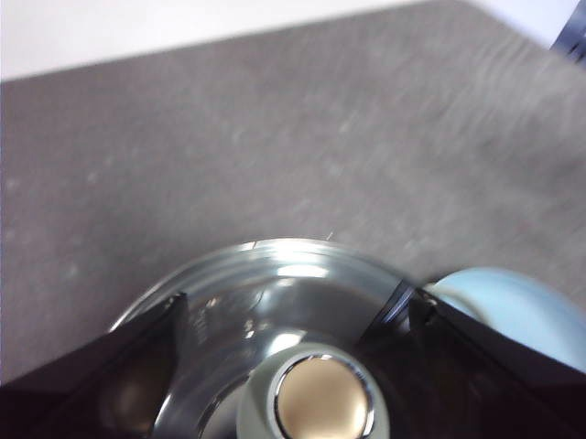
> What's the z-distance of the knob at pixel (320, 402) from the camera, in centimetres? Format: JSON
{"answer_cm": 17.0}
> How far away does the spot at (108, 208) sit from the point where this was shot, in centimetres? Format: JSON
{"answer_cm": 45.7}
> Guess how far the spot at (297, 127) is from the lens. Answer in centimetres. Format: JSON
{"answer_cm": 57.8}
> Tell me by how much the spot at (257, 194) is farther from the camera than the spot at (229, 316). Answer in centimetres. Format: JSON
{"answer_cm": 19.6}
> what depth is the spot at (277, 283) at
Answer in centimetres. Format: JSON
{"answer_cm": 30.8}
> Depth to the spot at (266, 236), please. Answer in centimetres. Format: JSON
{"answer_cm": 46.1}
